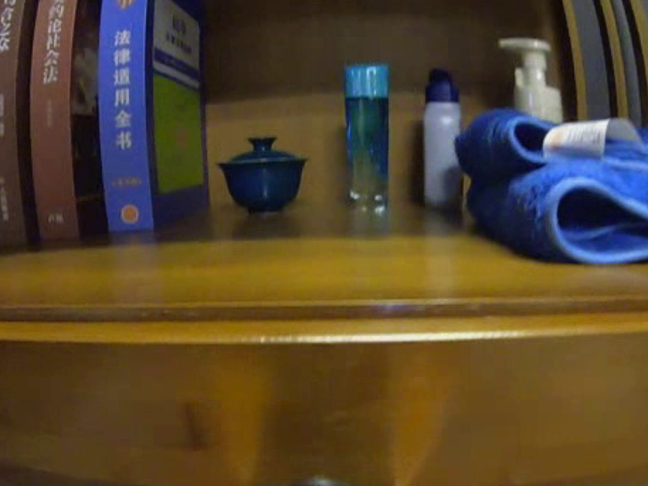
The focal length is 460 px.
The camera is separated from the pump bottle seen at x=532, y=78 by 38 cm.
In this image, the depth of the white bottle seen at x=441, y=139 is roughly 40 cm.
From where the picture was taken, the folded blue towel seen at x=624, y=199 is about 17 cm away.
The estimated depth of the blue bottle seen at x=366, y=135 from the camera is 40 cm.
Of the dark blue lidded cup seen at x=263, y=173 and the spot at x=193, y=405, the camera is farther from the dark blue lidded cup seen at x=263, y=173.
The photo places the spot at x=228, y=115 at a depth of 49 cm.
